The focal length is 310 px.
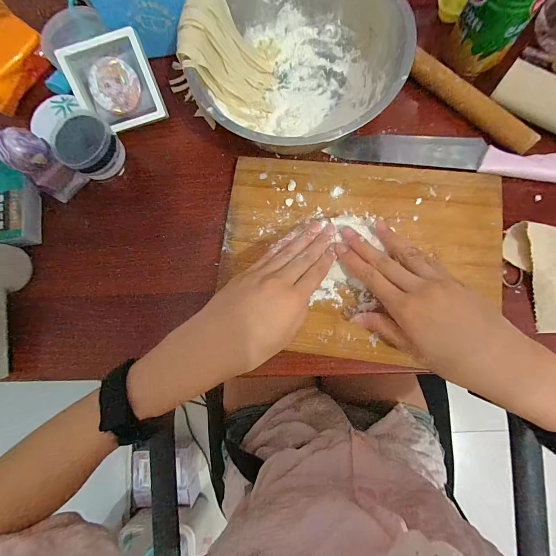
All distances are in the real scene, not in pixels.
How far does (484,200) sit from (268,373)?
0.284m

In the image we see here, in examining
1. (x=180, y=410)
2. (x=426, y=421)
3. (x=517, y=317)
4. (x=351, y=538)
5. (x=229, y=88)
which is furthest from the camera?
(x=180, y=410)

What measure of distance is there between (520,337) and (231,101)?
1.181 ft

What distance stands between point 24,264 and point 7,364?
110 mm

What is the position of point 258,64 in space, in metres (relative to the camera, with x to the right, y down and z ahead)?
(-0.023, -0.255, 0.365)

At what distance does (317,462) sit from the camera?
366 millimetres

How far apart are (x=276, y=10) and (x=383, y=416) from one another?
0.560 meters

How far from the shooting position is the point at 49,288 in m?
0.356

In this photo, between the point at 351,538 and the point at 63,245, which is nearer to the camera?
the point at 351,538

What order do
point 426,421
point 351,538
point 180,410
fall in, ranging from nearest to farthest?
point 351,538
point 426,421
point 180,410

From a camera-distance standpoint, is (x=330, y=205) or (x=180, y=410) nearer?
(x=330, y=205)

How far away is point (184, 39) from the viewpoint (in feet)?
0.980

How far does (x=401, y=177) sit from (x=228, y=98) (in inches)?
8.40

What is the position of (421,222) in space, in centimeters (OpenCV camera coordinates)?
(14.8, -5.8, 31.6)

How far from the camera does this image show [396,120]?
0.351m

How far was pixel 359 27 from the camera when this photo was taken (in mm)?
340

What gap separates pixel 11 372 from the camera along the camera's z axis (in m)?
0.330

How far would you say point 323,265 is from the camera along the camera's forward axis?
284 millimetres

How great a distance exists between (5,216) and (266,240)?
29.3 centimetres

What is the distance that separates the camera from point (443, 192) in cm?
32.1

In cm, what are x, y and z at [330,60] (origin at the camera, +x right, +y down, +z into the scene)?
(6.4, -26.3, 37.0)

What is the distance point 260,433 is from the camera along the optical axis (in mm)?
459

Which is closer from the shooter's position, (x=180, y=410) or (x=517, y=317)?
(x=517, y=317)
